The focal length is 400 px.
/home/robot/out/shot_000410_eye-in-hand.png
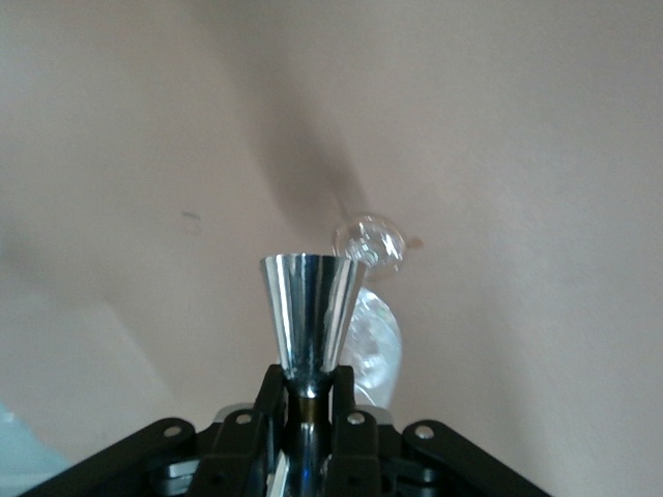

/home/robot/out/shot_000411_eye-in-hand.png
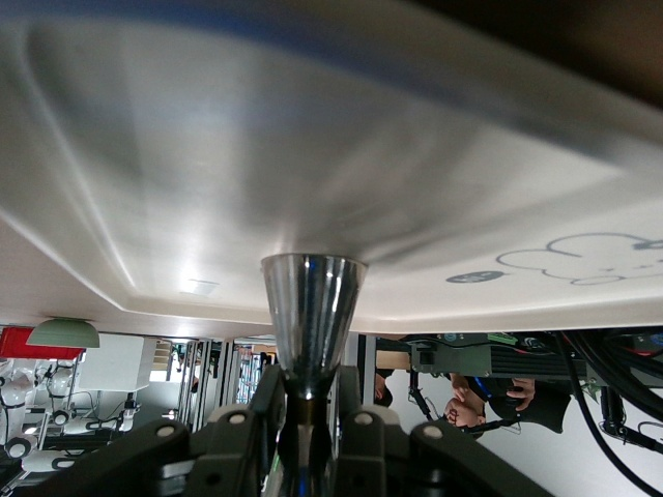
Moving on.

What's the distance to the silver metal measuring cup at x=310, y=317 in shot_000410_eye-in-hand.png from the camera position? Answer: 5.6 inches
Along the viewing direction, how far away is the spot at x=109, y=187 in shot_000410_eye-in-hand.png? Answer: 16.2 inches
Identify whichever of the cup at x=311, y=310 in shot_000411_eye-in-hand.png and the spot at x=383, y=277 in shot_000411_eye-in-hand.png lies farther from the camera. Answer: The spot at x=383, y=277 in shot_000411_eye-in-hand.png
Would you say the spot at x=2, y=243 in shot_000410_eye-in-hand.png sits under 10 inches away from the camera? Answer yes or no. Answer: No
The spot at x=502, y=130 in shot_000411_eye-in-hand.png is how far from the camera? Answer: 2.4 inches
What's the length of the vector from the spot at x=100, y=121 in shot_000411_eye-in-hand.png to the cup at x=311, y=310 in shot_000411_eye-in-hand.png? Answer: 3.6 inches
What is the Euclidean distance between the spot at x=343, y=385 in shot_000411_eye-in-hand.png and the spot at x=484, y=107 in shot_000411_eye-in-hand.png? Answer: 4.4 inches
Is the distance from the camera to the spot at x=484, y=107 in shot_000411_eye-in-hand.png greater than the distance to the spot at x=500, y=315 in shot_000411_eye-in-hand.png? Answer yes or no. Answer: No
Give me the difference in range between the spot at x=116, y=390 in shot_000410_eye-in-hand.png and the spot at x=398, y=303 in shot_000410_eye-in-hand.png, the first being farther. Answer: 6.6 inches
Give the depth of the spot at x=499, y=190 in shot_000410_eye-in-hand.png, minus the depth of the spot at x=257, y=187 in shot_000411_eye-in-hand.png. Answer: 9.8 inches
